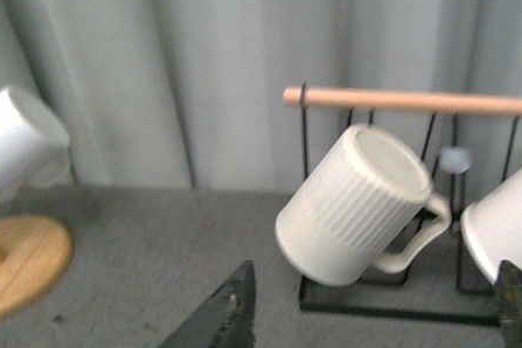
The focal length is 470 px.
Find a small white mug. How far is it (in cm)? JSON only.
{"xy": [369, 186], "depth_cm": 29.5}
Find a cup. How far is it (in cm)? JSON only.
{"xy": [11, 139], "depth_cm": 35.3}
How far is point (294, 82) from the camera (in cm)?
44.7
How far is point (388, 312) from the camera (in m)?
0.39
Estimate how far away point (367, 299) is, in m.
0.40
